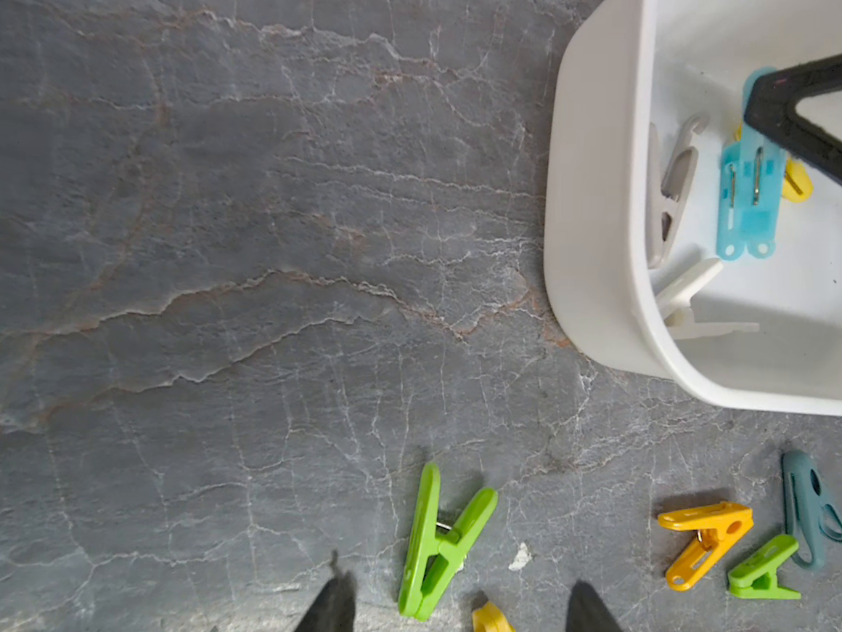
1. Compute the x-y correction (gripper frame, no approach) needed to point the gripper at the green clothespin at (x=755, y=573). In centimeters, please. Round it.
right 15 centimetres, down 13 centimetres
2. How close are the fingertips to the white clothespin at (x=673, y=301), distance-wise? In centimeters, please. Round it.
16 centimetres
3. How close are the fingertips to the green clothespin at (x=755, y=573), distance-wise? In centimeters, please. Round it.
22 centimetres
